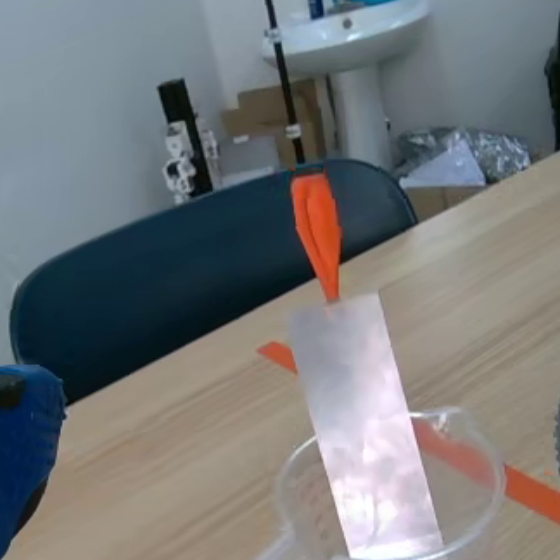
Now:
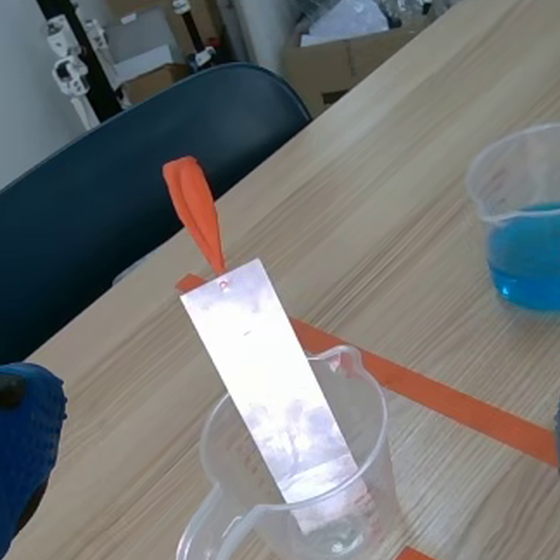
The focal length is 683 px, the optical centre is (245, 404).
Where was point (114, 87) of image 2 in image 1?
[217, 193]
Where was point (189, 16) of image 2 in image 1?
[299, 143]
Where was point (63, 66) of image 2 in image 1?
[173, 165]
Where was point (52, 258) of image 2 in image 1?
[136, 308]
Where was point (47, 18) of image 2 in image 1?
[169, 121]
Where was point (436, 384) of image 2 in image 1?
[538, 484]
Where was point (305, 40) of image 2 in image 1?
[402, 183]
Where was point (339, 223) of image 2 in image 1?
[439, 315]
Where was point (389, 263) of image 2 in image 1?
[491, 358]
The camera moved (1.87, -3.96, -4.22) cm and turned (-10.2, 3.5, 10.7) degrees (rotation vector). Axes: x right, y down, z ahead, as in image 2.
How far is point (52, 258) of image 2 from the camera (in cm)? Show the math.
In image 1: (136, 308)
Lens distortion: small
Corrected for the turn = (136, 308) rotated by (10.2, -3.5, -10.7) degrees = (59, 206)
Shift in y = 206 - 258 = -52 px
Pixels from centre = 206 - 404 = -198 px
Depth = (focal length · move down - pixels from centre · move ahead) / shift = (683 · (-3.96) - (-198) · (-4.22)) / (-52) = (-2704.68 - 835.56) / (-52) = -3540.24 / (-52) = 68.1 cm
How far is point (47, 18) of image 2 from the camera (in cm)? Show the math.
In image 1: (169, 121)
Lens distortion: too large to triangulate
Depth ≈ 170.9 cm
